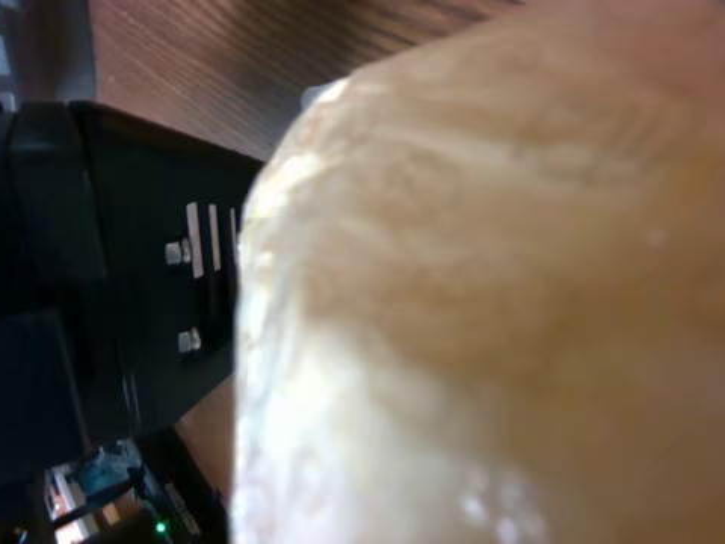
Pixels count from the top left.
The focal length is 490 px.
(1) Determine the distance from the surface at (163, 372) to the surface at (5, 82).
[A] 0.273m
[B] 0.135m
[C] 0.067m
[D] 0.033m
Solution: A
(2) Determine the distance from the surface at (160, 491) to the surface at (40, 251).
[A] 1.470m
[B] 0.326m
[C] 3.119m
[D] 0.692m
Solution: B
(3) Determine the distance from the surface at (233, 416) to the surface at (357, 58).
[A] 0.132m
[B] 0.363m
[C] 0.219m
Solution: C
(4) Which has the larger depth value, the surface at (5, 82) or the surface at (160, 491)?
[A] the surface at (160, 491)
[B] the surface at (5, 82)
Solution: A
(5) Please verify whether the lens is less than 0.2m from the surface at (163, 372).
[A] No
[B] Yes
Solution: B
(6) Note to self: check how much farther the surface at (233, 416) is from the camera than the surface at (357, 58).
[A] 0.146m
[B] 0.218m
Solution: A
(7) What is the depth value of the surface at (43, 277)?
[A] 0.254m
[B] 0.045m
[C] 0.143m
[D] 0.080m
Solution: D
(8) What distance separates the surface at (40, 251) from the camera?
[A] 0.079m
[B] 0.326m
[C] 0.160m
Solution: A
